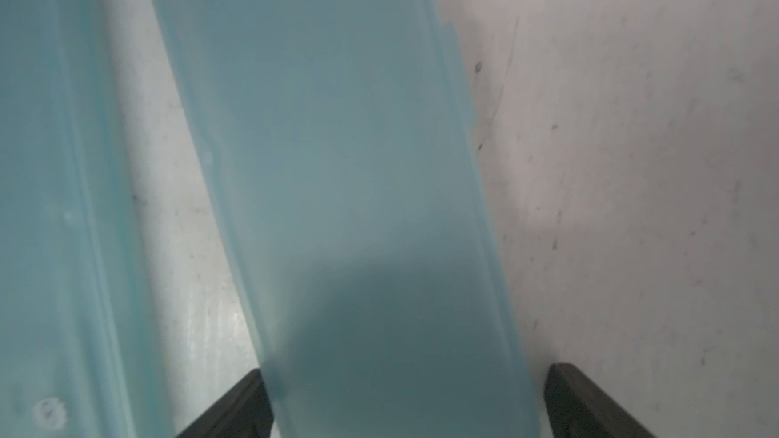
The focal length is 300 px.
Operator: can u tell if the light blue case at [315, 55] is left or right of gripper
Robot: Left, as far as I can tell.
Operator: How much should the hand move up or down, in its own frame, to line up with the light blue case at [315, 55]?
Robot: It's 84 mm up.
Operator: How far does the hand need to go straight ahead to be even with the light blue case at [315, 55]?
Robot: 38 mm or so.
